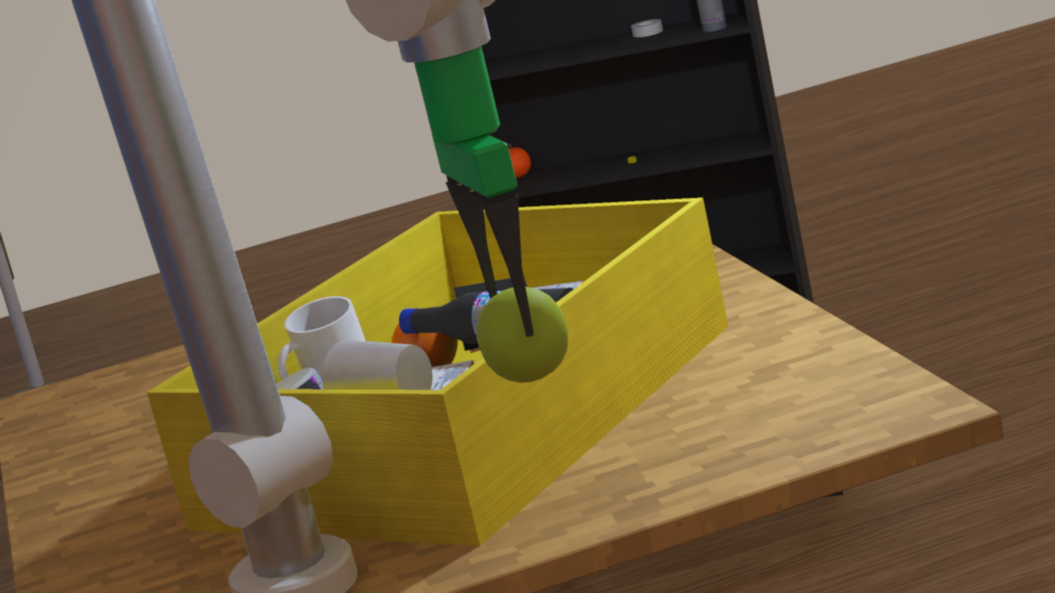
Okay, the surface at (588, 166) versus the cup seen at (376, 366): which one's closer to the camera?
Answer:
the cup seen at (376, 366)
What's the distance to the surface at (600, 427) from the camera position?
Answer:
2.34 metres
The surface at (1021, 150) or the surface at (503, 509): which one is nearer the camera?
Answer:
the surface at (503, 509)
